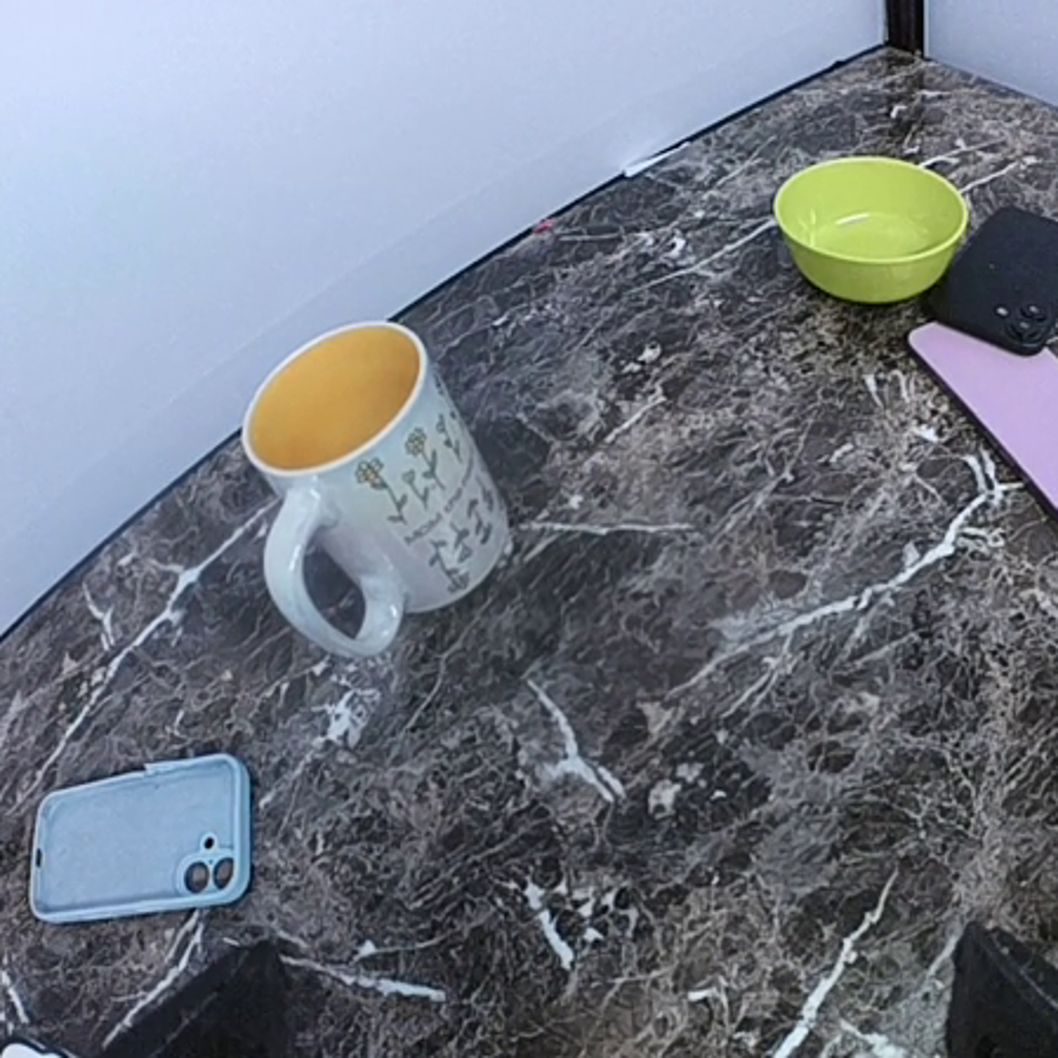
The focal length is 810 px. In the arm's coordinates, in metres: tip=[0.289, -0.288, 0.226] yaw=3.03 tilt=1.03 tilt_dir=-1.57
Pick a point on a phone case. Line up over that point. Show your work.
Phone case: pixel (154, 840)
Spot straight below the gripper: (727, 1028)
Offset right in the picture ≈ -0.281 m
Offset up in the picture ≈ 0.078 m
Picture right, in the arm's axes = (cos(yaw), sin(yaw)) = (cos(3.03), sin(3.03)) = (-0.994, 0.111)
Picture up, in the arm's axes = (-sin(yaw), cos(yaw)) = (-0.111, -0.994)
Move = offset right * picture right + offset up * picture up = -0.281 * (-0.994, 0.111) + 0.078 * (-0.111, -0.994) = (0.271, -0.109) m
New position = tip + move = (0.289, -0.288) + (0.271, -0.109) = (0.560, -0.397) m
Distance to move = sqrt(0.271^2 + (-0.109)^2) = 0.292 m
Lined up to begin with (within 0.02 m)? 0.292 >= 0.02, so no
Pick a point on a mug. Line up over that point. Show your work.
Mug: pixel (368, 455)
Spot straight below the gripper: (727, 1028)
Offset right in the picture ≈ -0.112 m
Offset up in the picture ≈ 0.196 m
Picture right, in the arm's axes = (cos(yaw), sin(yaw)) = (cos(3.03), sin(3.03)) = (-0.994, 0.111)
Picture up, in the arm's axes = (-sin(yaw), cos(yaw)) = (-0.111, -0.994)
Move = offset right * picture right + offset up * picture up = -0.112 * (-0.994, 0.111) + 0.196 * (-0.111, -0.994) = (0.090, -0.207) m
New position = tip + move = (0.289, -0.288) + (0.090, -0.207) = (0.379, -0.495) m
Distance to move = sqrt(0.090^2 + (-0.207)^2) = 0.226 m
Lined up to begin with (within 0.02 m)? 0.226 >= 0.02, so no
